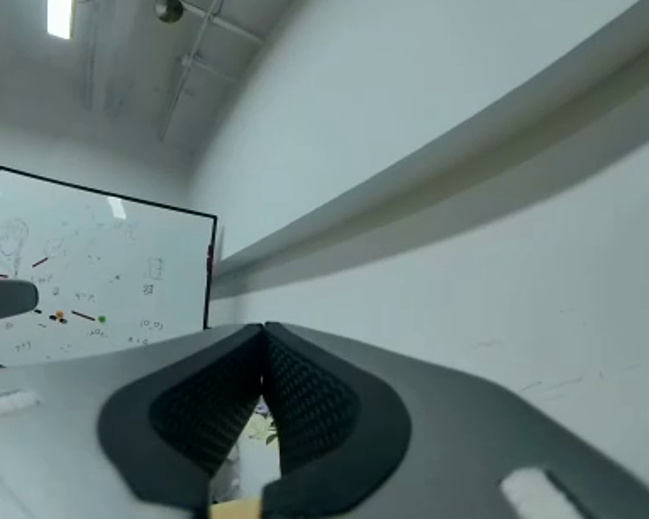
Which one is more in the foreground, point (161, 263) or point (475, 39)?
point (475, 39)
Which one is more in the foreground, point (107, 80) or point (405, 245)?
point (405, 245)
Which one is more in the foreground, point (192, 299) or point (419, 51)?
point (419, 51)
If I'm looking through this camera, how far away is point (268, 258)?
approximately 1175 mm
